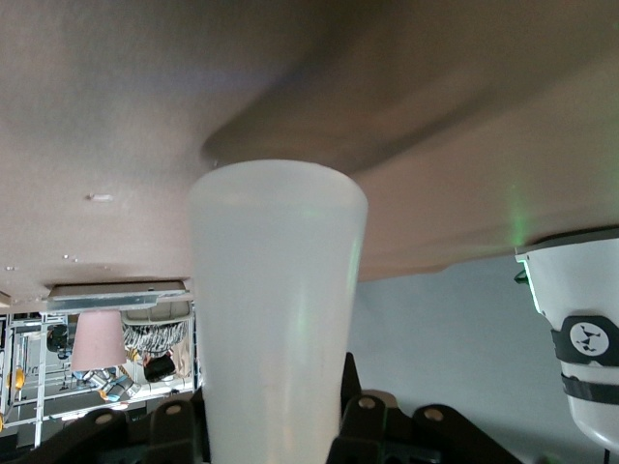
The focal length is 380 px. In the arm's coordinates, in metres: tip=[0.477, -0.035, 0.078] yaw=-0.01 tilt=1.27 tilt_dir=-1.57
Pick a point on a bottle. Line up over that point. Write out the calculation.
Bottle: at (279, 320)
Going straight down, the gripper lands at: (277, 190)
Error right in the picture ≈ 0.002 m
Error up in the picture ≈ 0.060 m (measured in the arm's xy plane; from this camera angle, the point appears below the landing spot)
Picture right, in the arm's axes = (cos(yaw), sin(yaw)) = (cos(-0.01), sin(-0.01)) = (1.000, -0.010)
Picture up, in the arm's axes = (-sin(yaw), cos(yaw)) = (0.010, 1.000)
Move = error right × picture right + error up × picture up = 0.002 × (1.000, -0.010) + 0.060 × (0.010, 1.000) = (0.003, 0.060) m
Target = tip + move = (0.477, -0.035) + (0.003, 0.060) = (0.480, 0.025) m
Length of the move = √(0.003² + 0.060²) = 0.060 m
Lined up before the move (within 0.02 m)? 0.060 ≥ 0.02, so no
